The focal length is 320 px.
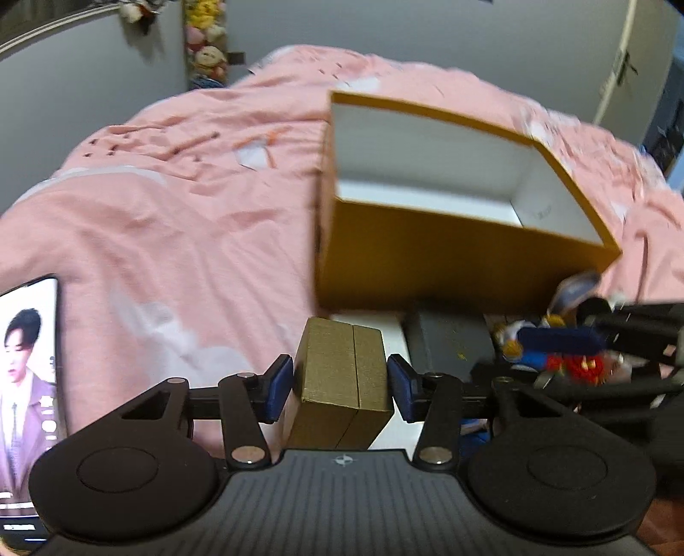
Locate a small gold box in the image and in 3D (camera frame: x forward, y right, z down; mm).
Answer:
(343, 380), at (130, 0, 40)

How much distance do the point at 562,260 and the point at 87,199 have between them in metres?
0.413

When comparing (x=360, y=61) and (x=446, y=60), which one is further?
(x=446, y=60)

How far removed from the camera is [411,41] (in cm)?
147.1

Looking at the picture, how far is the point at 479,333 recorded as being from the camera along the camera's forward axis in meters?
0.255

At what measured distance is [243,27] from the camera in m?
1.448

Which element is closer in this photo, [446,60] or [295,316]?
[295,316]

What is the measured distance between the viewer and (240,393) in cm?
8.8

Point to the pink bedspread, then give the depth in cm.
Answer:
[180,205], 27.1 cm

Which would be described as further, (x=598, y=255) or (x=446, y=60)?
(x=446, y=60)

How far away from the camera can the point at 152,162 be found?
0.357 m

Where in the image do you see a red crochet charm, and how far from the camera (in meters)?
(577, 368), 0.197 meters

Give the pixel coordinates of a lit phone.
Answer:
[27, 368]

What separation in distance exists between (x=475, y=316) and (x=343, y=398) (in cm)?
18.7

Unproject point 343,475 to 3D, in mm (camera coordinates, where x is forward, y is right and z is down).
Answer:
(55, 0, 38)

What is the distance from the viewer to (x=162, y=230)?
22.3 cm

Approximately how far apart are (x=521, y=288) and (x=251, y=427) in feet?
0.914

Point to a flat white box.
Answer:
(391, 342)

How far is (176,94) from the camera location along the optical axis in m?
1.552

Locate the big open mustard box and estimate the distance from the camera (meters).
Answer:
[457,221], 0.206 meters

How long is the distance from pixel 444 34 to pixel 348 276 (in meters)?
1.970

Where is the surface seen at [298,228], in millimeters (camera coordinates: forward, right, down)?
(319, -46, -58)

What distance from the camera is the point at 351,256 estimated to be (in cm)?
23.1
